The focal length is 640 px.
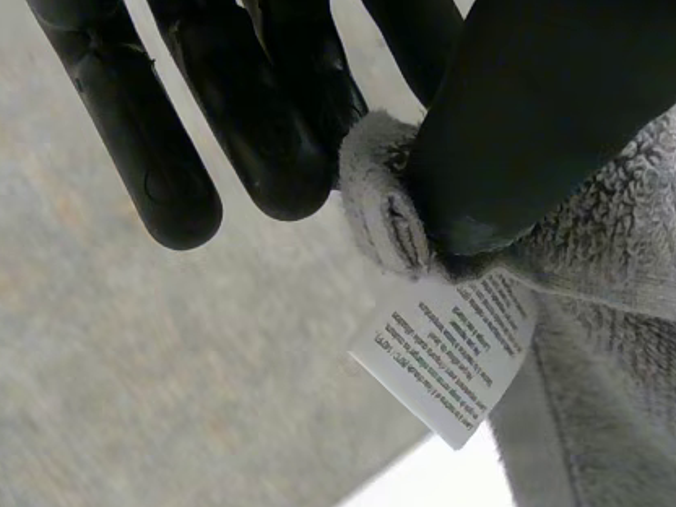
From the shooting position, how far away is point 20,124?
62.2 centimetres

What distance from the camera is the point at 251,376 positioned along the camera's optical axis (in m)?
0.714

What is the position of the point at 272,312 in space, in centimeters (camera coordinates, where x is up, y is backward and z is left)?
(-6.5, -71.3, 7.2)

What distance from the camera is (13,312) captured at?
642 millimetres

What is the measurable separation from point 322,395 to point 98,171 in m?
0.344

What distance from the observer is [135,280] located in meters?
0.670

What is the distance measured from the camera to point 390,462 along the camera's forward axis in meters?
0.764

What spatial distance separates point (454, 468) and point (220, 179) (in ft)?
1.310

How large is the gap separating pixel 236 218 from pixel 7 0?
0.301m

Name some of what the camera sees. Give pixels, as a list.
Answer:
- white care label (444, 358)
- towel (395, 197)

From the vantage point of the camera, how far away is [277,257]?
27.85 inches

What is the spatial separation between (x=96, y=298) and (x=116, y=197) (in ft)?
0.344

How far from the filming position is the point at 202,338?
69.5cm

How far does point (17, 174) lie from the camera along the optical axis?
0.627 meters

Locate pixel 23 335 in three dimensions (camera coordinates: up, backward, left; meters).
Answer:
(-0.081, -0.647, 0.311)
